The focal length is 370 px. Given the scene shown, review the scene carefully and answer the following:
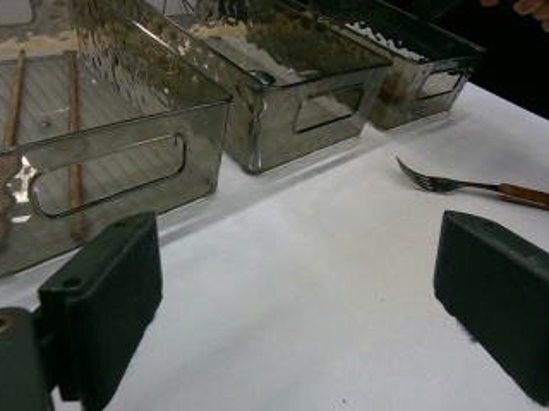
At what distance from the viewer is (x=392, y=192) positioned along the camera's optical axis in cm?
32.1

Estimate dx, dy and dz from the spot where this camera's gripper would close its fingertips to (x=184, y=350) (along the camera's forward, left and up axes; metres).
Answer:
(0.071, 0.053, -0.065)

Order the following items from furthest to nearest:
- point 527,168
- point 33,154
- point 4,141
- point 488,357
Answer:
point 527,168 → point 4,141 → point 488,357 → point 33,154

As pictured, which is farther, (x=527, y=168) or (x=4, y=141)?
(x=527, y=168)

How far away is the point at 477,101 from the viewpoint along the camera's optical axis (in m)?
0.526

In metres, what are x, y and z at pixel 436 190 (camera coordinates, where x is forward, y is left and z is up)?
(0.335, -0.145, 0.013)

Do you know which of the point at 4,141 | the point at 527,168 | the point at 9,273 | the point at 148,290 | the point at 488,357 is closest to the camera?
the point at 148,290

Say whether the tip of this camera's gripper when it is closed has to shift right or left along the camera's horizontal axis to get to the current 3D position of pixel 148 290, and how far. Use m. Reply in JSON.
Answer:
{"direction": "left", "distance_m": 0.038}

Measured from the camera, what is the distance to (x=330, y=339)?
0.205 metres

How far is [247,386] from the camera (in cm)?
17.8

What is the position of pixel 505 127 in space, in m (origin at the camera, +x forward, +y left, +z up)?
(0.479, -0.296, 0.100)

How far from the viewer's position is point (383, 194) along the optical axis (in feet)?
1.036

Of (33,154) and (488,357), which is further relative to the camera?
(488,357)

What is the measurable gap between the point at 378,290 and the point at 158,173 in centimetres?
17.4

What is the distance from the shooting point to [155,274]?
0.092 m

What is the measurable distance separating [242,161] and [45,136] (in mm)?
150

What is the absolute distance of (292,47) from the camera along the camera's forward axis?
422mm

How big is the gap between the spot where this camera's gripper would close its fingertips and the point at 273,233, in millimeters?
143

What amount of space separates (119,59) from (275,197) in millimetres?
186

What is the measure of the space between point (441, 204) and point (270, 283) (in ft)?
0.597

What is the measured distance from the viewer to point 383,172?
34.1 cm

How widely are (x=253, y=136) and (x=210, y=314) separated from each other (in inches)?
5.23

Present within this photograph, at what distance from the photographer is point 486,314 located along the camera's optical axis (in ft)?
0.277

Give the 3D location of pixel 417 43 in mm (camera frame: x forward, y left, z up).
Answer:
(470, -181, 205)

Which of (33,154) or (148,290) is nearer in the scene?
(148,290)

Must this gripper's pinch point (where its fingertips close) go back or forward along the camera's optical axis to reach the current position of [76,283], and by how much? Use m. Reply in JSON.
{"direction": "back", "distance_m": 0.050}

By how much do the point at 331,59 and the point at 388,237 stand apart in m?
0.203
